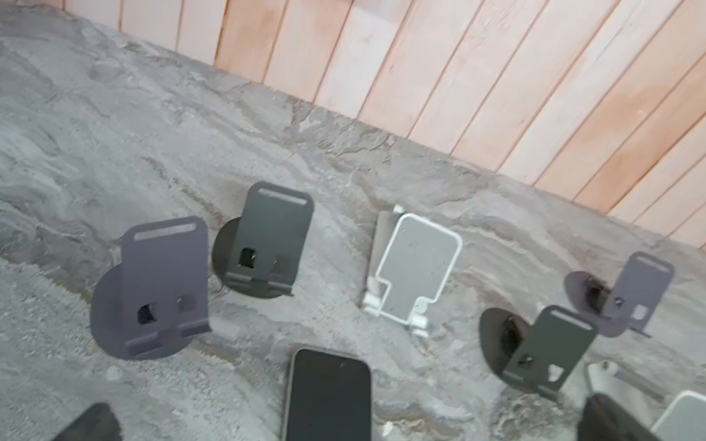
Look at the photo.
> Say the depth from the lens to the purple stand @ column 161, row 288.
33.4 centimeters, roughly.
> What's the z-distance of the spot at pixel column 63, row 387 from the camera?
Depth: 33.6 centimeters.
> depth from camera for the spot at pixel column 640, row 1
The depth is 52.2 centimeters.
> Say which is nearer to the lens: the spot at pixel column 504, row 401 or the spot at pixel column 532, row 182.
Should be the spot at pixel column 504, row 401.
